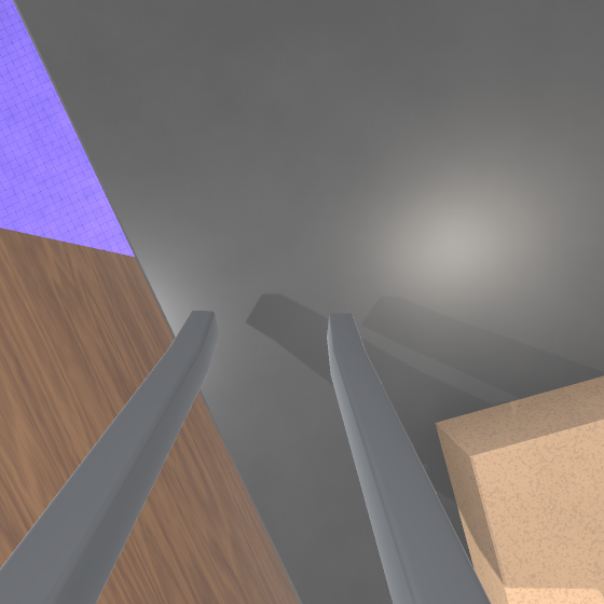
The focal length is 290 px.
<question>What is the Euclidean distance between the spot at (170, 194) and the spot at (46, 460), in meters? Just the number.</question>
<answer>0.432</answer>
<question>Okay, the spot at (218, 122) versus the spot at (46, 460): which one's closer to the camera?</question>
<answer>spot at (218, 122)</answer>
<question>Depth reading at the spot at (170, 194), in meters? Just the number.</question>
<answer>0.145</answer>
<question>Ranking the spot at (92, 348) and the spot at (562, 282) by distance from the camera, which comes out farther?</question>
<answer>spot at (92, 348)</answer>
